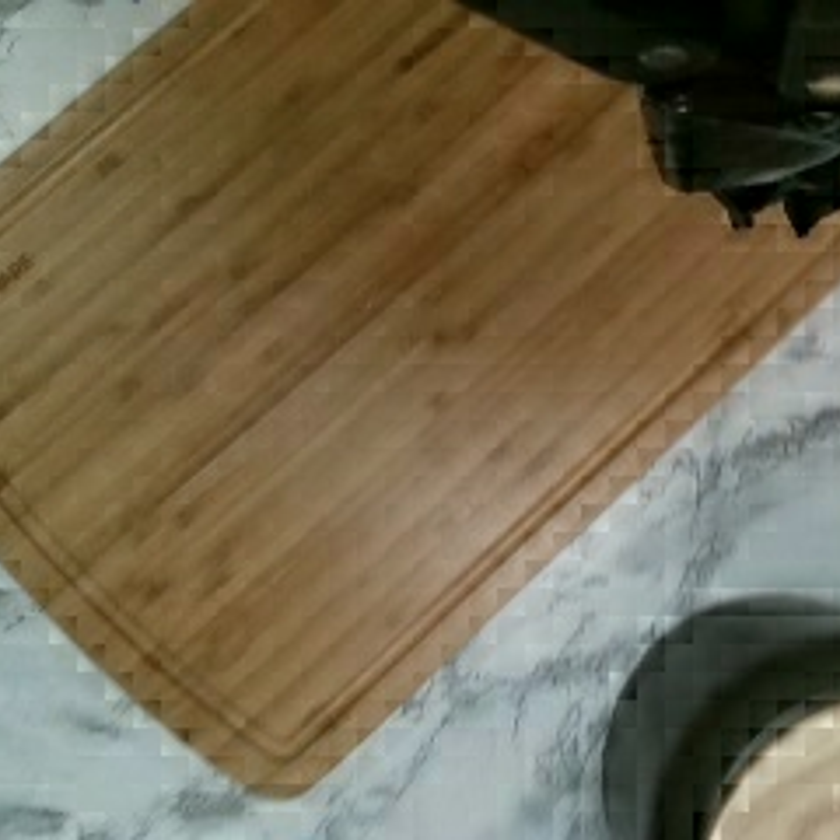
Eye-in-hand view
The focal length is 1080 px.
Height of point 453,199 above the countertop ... 0.7 inches
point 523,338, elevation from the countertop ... 0.6 inches
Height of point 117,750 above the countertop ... 0.0 inches
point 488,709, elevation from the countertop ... 0.0 inches
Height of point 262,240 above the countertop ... 0.6 inches
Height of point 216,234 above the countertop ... 0.6 inches
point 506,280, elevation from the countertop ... 0.7 inches
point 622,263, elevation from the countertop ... 0.7 inches
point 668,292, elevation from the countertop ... 0.6 inches
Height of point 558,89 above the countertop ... 0.7 inches
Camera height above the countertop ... 20.1 inches
